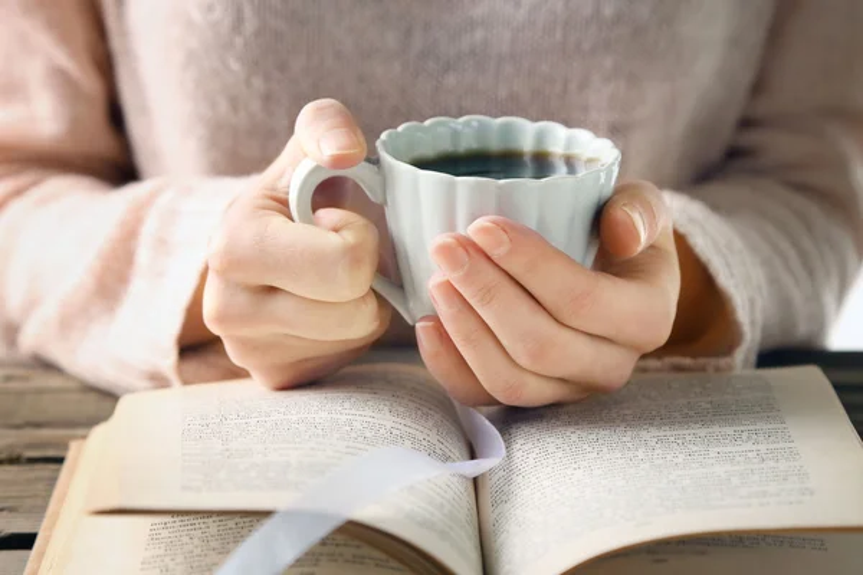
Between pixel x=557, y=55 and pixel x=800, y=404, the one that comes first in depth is pixel x=800, y=404.
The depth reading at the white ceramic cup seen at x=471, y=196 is 16.7 inches.
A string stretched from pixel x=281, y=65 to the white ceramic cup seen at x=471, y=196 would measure 8.0 inches.
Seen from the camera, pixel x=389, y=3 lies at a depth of 23.0 inches.
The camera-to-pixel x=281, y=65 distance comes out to 23.3 inches.
